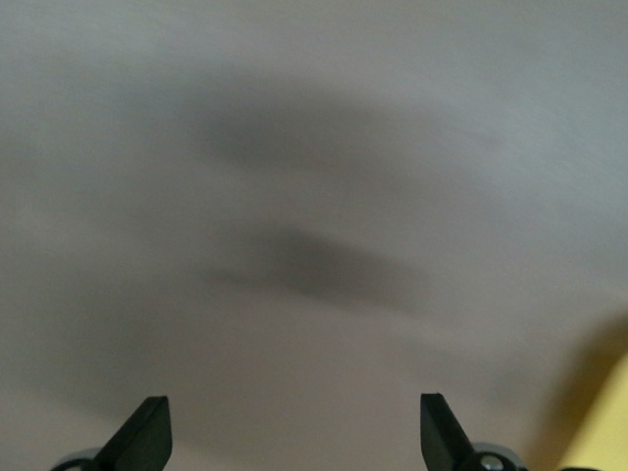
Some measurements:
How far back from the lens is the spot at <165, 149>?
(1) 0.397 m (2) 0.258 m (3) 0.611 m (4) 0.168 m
(2)
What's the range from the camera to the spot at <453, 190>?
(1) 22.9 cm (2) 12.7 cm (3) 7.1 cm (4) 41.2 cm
(1)
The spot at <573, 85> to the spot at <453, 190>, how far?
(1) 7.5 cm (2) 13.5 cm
(1)
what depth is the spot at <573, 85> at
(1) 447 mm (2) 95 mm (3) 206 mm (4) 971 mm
(3)
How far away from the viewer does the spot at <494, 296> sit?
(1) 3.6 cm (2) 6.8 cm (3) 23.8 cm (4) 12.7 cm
(3)
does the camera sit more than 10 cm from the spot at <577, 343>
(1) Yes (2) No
(1)
